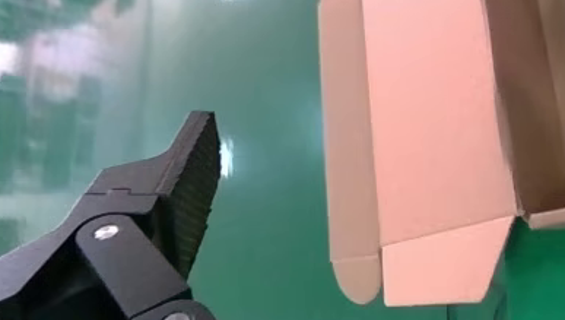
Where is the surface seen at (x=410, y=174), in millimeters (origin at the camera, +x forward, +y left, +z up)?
(453, -93, -10)

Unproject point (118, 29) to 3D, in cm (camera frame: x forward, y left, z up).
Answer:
(304.3, 75.1, 61.2)

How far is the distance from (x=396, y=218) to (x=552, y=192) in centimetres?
13.0

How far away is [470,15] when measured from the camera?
40.5 cm

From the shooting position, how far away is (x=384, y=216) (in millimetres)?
478

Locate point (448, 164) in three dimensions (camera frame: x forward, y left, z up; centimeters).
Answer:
(41.7, -11.2, -0.3)

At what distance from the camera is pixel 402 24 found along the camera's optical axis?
0.468 m

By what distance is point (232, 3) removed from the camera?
230.8 centimetres

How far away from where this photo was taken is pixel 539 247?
38.6 centimetres

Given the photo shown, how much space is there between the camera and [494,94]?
0.368 metres

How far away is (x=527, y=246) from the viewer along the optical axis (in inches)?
15.45

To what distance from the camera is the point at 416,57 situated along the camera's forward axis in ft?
1.483

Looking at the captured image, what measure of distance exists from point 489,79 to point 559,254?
0.116 metres

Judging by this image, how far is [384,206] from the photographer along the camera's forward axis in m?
0.478
